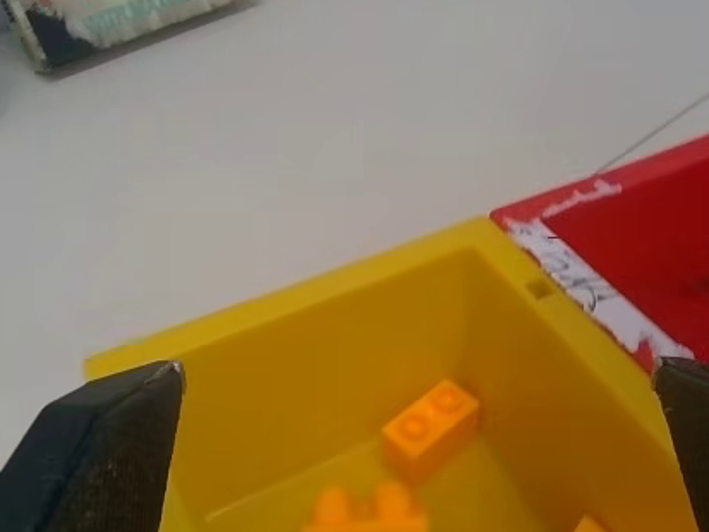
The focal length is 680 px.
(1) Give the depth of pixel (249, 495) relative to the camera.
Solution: approx. 21 centimetres
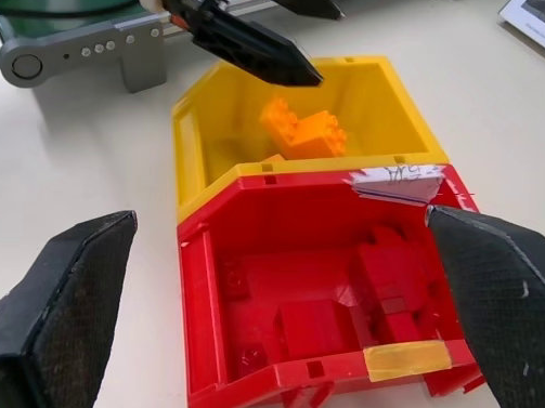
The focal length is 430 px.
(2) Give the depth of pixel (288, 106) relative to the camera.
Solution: approx. 35 centimetres
